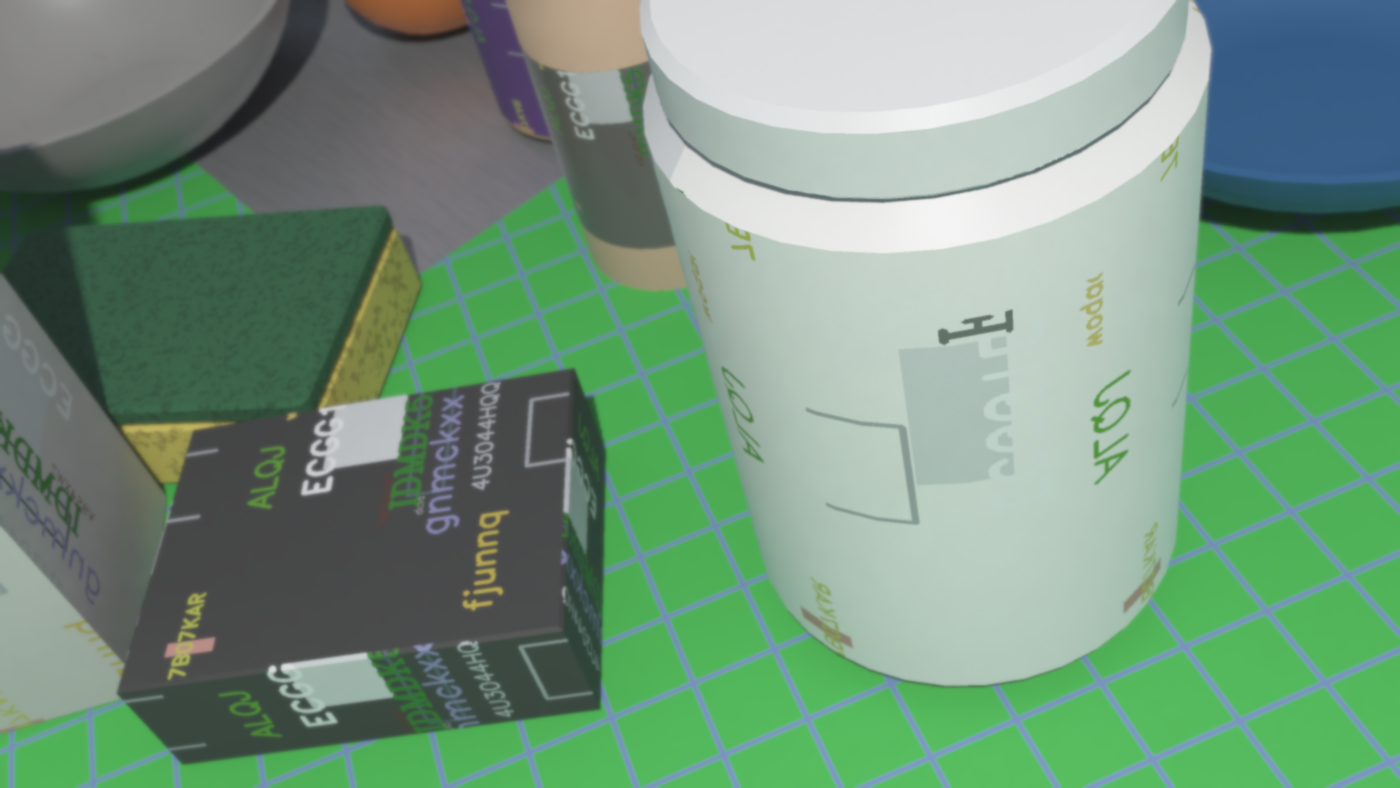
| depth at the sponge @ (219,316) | 368 mm |
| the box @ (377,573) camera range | 296 mm |
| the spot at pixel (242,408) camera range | 343 mm |
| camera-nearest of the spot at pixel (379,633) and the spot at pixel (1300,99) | The spot at pixel (379,633) |
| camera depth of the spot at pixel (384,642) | 284 mm |
